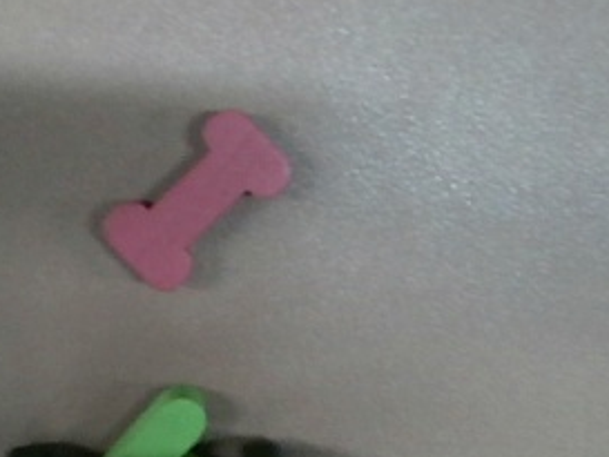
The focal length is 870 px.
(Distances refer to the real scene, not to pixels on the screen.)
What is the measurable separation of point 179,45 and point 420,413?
0.080 meters

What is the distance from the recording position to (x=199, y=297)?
6.11 inches

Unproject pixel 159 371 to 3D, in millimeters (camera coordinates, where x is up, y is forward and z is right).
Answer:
(-26, 155, -26)

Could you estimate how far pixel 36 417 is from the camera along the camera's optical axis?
0.153 metres

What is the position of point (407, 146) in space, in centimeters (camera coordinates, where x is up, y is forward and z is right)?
(1.5, 15.8, 1.8)

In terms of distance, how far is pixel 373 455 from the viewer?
0.533ft

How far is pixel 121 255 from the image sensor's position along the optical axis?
0.478 ft

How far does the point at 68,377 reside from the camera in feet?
0.501

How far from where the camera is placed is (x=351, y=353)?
16.0 centimetres

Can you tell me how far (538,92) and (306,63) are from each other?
1.68 inches

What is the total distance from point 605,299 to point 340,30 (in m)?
0.069

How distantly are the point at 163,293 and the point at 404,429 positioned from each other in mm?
51

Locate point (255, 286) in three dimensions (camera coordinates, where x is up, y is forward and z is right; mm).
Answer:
(-10, 156, -9)

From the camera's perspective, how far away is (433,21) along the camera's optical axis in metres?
0.157

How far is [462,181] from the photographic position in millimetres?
160

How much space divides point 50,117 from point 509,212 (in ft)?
0.277

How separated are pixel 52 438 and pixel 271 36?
0.269 feet

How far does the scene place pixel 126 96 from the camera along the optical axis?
150mm
